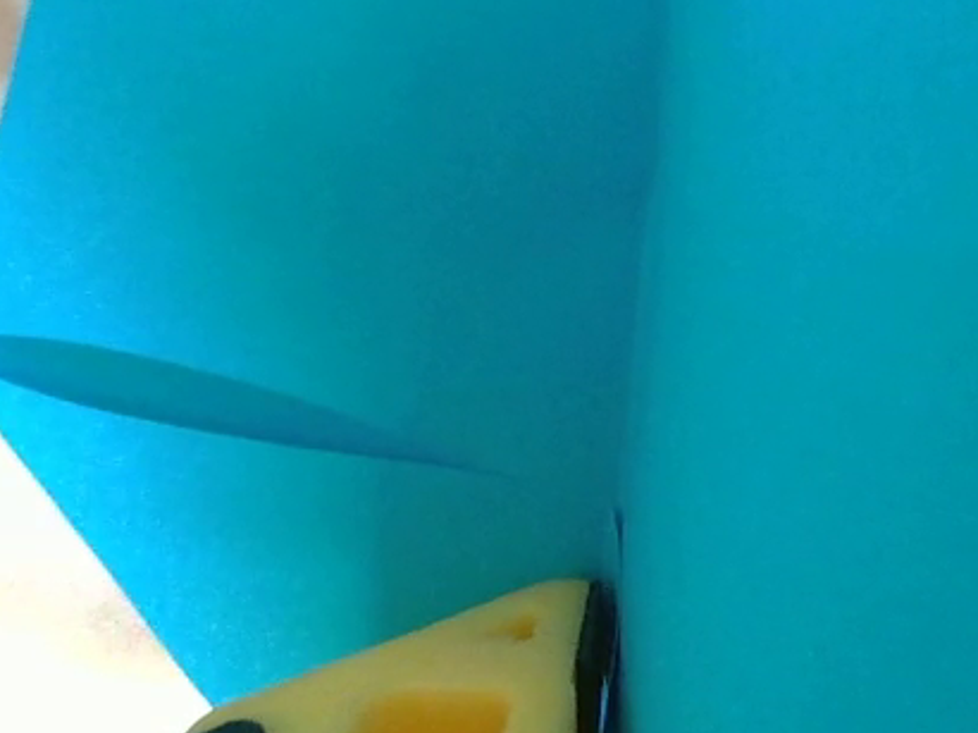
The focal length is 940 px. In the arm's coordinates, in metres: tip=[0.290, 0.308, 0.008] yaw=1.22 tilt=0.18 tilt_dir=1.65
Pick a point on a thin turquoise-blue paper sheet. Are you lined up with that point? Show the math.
Thin turquoise-blue paper sheet: pixel (452, 251)
Going straight down, the gripper lands at: (614, 622)
Error right in the image ≈ -0.014 m
Error up in the image ≈ 0.041 m
Image right, in the arm's axes = (cos(yaw), sin(yaw)) = (cos(1.22), sin(1.22)) = (0.344, 0.939)
Image up, in the arm's axes = (-sin(yaw), cos(yaw)) = (-0.939, 0.344)
Move = error right · image right + error up · image up = -0.014 · (0.344, 0.939) + 0.041 · (-0.939, 0.344) = (-0.043, 0.001) m
Goal = tip + move = (0.290, 0.308) + (-0.043, 0.001) = (0.247, 0.309) m
Distance to move = √((-0.043)² + 0.001²) = 0.043 m
Lined up (within 0.02 m)? 0.043 ≥ 0.02, so no
